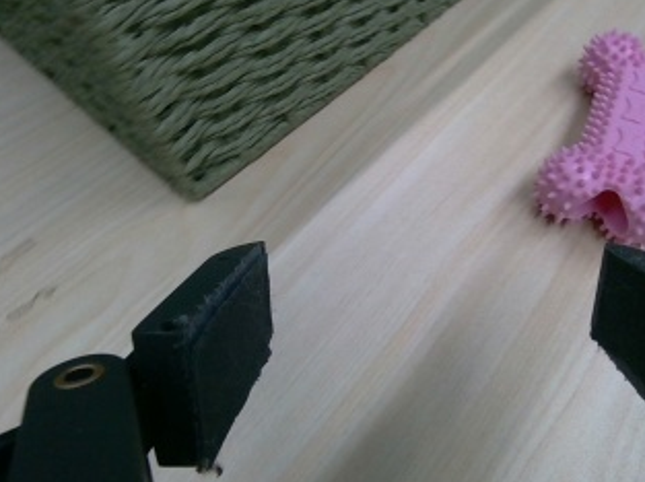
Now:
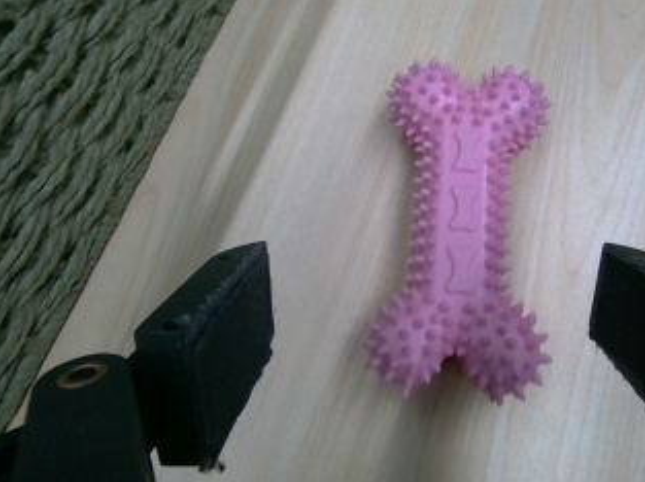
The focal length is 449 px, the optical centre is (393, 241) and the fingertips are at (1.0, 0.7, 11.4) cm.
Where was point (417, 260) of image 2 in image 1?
[592, 130]
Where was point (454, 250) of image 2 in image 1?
[623, 128]
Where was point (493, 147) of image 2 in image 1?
out of view
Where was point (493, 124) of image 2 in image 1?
out of view
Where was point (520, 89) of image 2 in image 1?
out of view
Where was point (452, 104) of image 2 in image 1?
[636, 55]
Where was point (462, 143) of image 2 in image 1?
[639, 77]
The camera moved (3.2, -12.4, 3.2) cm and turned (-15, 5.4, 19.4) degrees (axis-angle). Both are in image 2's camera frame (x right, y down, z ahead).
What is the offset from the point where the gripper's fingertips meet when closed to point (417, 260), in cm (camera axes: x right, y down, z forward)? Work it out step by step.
In image 1: (592, 130)
Lens distortion: small
Without the rotation = (592, 130) rotated by (15, -5.4, -19.4) degrees = (493, -60)
Disparity in y = -60 - 260 = -320 px
Pixels from centre = -60 - 241 = -301 px
Depth = (focal length × move down - pixels from centre × move ahead) / disparity = (449 × (-12.4) - (-301) × 3.2) / (-320) = (-5567.6 - (-963.2)) / (-320) = -4604.4 / (-320) = 14.4 cm
Right of the camera = (x - centre x) × depth / focal length = (417 - 393) × 14.4 / 449 = 0.8 cm
Down from the camera = (y - centre y) × depth / focal length = (260 - 241) × 14.4 / 449 = 0.6 cm
From the fingertips = (right, down, depth) - fingertips = (0.8, 0.6, 14.4) - (1.0, 0.7, 11.4) = (-0.2, -0.1, 3.0) cm
Is that point where the fingertips would close? no
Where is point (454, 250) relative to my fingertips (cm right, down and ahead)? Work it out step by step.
In image 1: (623, 128)
Lens distortion: small
Without the rotation = (623, 128) rotated by (15, -5.4, -19.4) degrees = (523, -72)
Disparity in y = -72 - 250 = -322 px
Pixels from centre = -72 - 241 = -313 px
Depth = (focal length × move down - pixels from centre × move ahead) / disparity = (449 × (-12.4) - (-313) × 3.2) / (-322) = (-5567.6 - (-1001.6)) / (-322) = -4566 / (-322) = 14.2 cm
Right of the camera = (x - centre x) × depth / focal length = (454 - 393) × 14.2 / 449 = 1.9 cm
Down from the camera = (y - centre y) × depth / focal length = (250 - 241) × 14.2 / 449 = 0.3 cm
From the fingertips = (right, down, depth) - fingertips = (1.9, 0.3, 14.2) - (1.0, 0.7, 11.4) = (0.9, -0.4, 2.8) cm
Is that point where the fingertips would close? no
